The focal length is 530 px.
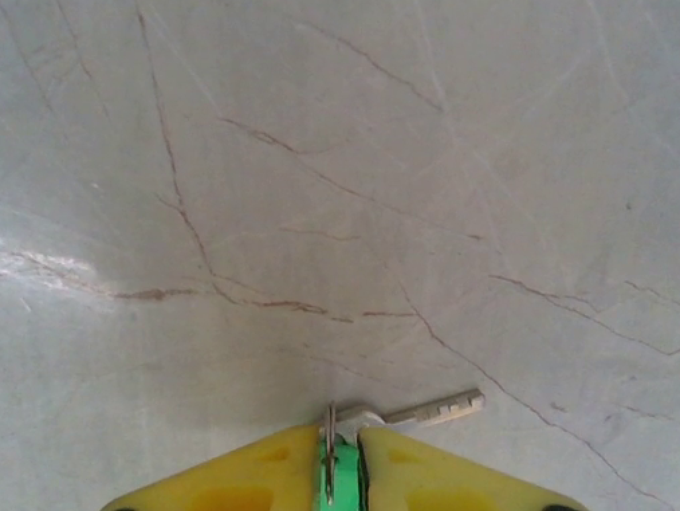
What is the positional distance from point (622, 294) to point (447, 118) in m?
0.053

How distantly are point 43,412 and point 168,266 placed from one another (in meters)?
0.036

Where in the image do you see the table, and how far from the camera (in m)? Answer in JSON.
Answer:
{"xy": [313, 133], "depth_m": 0.078}

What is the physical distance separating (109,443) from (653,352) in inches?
4.36

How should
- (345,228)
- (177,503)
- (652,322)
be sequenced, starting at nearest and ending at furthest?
(177,503), (345,228), (652,322)

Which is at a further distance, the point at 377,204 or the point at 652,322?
the point at 652,322

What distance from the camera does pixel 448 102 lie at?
0.263 feet

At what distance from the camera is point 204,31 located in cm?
7.0

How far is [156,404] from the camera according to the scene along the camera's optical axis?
9.4 centimetres

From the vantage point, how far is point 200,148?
76 mm

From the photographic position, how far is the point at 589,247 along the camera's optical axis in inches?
3.80

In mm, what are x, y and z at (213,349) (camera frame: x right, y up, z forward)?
(-22, -16, 91)

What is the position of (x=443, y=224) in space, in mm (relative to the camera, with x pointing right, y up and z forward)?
(17, 5, 89)

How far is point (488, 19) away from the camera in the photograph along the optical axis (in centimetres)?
7.6

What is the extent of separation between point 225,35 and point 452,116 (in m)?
0.035

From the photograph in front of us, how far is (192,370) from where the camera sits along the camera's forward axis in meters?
0.092

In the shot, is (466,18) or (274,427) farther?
(274,427)

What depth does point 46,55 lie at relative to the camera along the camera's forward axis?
6.8 cm
